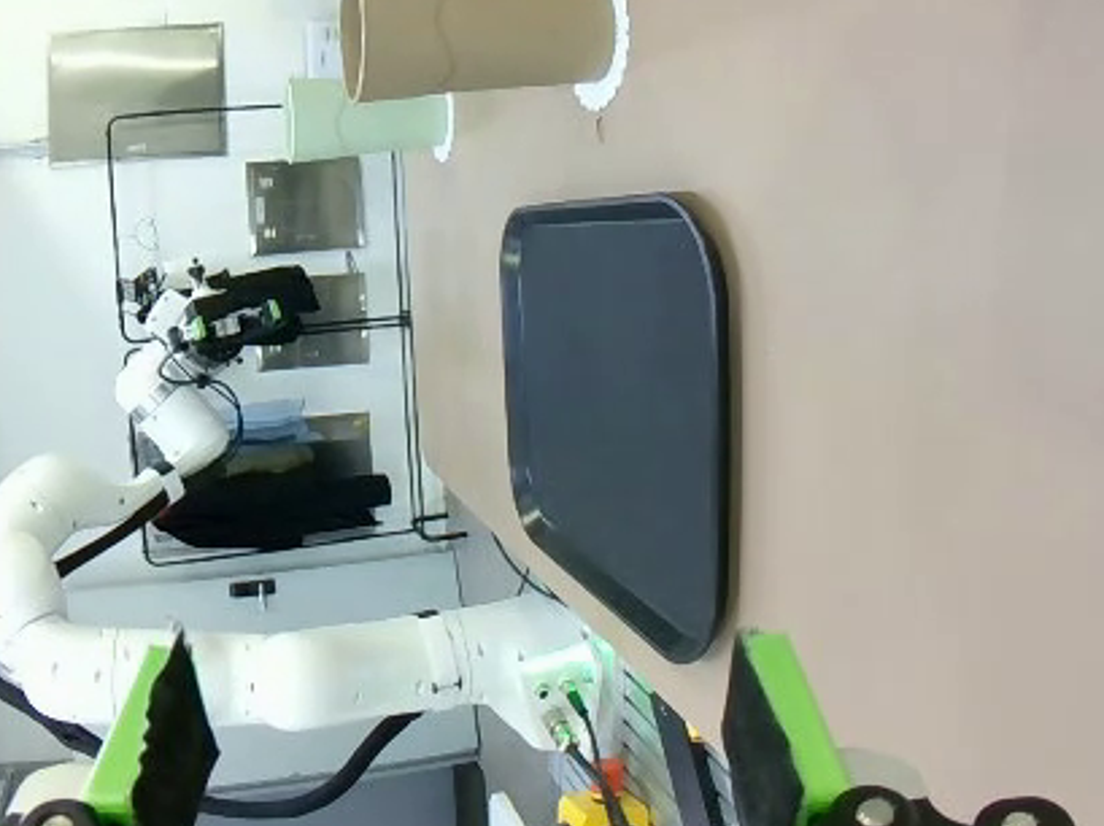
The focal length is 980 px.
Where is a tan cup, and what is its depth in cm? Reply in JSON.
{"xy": [425, 28], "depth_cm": 53.0}
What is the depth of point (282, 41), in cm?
415.5
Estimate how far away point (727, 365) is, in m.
0.476
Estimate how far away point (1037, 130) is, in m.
0.267
